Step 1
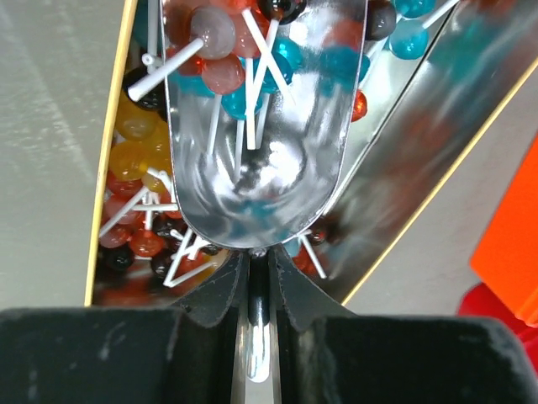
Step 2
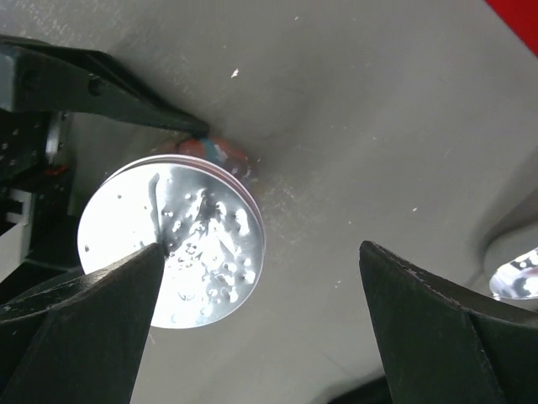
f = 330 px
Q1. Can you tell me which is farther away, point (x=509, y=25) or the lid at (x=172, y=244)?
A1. Point (x=509, y=25).

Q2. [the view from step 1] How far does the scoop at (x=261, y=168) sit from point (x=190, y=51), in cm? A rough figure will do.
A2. Close to 5 centimetres.

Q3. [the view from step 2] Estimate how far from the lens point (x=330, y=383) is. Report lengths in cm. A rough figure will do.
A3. Its depth is about 31 centimetres.

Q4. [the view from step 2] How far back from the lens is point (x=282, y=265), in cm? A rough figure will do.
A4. Around 27 centimetres.

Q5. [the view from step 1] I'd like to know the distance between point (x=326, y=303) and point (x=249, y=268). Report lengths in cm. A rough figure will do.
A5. About 4 centimetres, straight-line.

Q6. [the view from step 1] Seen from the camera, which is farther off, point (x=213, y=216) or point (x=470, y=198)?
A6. point (x=470, y=198)

